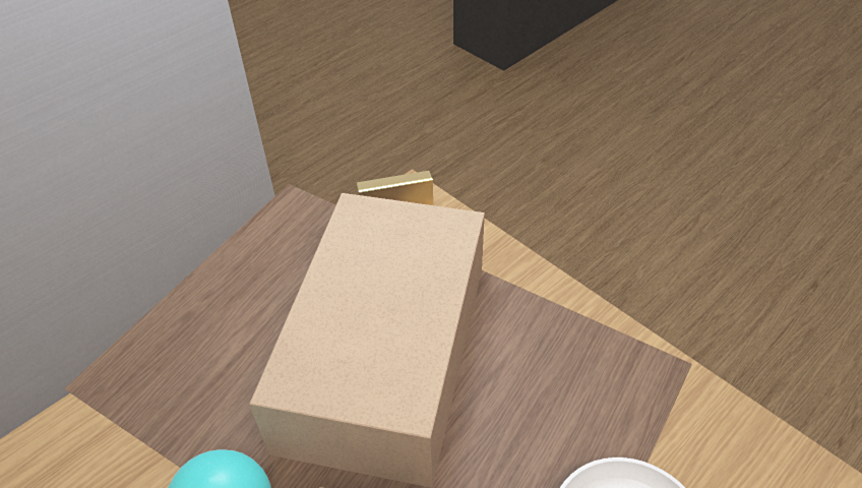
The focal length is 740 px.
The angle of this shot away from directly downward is 43°.
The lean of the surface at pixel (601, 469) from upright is 18°.
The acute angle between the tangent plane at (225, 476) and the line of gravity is 69°.
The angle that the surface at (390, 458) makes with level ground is 90°.
